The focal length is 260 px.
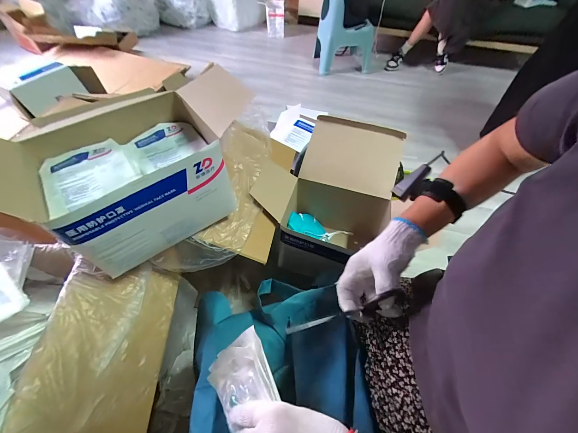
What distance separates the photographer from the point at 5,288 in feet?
1.383

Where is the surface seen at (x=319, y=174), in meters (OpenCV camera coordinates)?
(0.101, -0.139, 0.856)

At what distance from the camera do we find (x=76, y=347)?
0.418 metres

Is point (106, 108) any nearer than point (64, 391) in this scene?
No

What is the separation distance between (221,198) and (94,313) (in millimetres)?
295

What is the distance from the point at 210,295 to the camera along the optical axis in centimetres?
59.6

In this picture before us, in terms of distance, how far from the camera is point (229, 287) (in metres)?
1.043

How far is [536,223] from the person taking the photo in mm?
205

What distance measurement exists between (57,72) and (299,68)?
180.4cm

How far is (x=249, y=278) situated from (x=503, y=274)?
95.3 cm

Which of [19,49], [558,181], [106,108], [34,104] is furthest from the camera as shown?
[19,49]

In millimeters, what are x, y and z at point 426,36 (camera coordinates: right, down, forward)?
(1189, -1561, 2245)

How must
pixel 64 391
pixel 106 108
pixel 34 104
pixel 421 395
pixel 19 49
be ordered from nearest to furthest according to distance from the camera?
1. pixel 421 395
2. pixel 64 391
3. pixel 106 108
4. pixel 34 104
5. pixel 19 49

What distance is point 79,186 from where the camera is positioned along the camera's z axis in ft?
1.355

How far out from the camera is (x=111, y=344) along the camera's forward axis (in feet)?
1.470

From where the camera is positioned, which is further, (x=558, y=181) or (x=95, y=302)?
(x=95, y=302)

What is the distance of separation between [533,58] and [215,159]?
5.115 feet

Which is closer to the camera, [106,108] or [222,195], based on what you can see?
[222,195]

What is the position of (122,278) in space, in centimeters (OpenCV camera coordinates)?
(-32.2, 12.0, 50.3)

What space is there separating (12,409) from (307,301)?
42.9 cm

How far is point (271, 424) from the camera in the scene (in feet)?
0.774

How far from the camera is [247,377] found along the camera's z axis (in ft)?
0.990

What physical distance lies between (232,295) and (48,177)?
0.736 m
